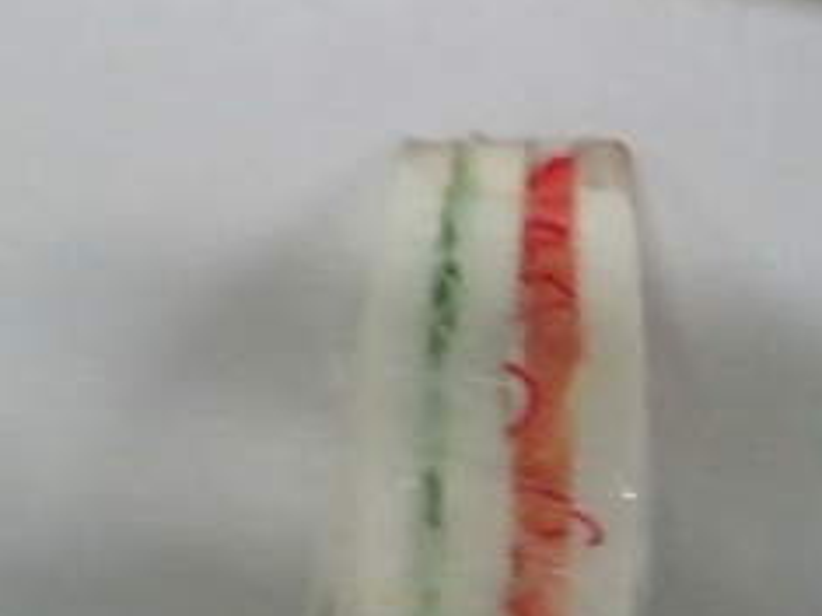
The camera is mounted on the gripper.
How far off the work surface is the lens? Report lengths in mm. around 280 mm
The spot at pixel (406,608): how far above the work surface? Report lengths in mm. around 40 mm
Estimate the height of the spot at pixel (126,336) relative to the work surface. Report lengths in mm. around 0 mm
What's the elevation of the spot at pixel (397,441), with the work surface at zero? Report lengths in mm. around 27 mm
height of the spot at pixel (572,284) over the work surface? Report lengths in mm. around 16 mm
